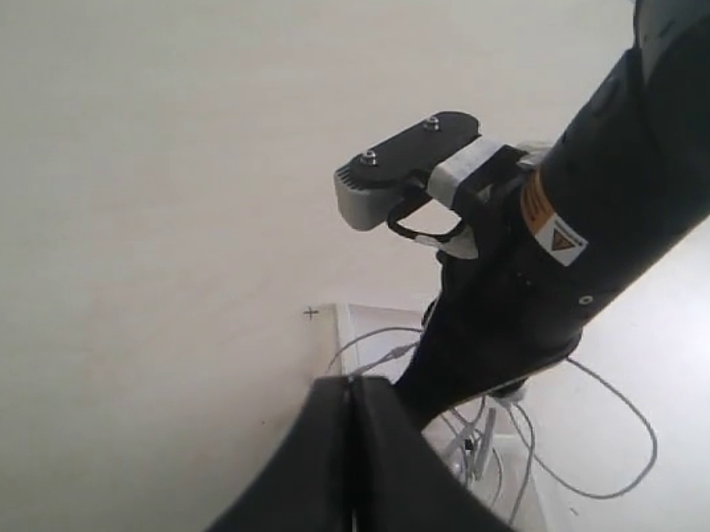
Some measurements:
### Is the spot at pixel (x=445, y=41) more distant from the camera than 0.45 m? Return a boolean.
true

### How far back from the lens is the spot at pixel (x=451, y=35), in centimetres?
Around 69 cm.

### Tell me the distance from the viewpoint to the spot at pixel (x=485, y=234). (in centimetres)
Approximately 25 cm.

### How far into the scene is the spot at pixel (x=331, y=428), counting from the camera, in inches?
It's 4 in away.

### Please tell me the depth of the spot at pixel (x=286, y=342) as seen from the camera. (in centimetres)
38 cm, roughly.

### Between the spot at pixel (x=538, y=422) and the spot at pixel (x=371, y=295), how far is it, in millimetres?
~128 mm

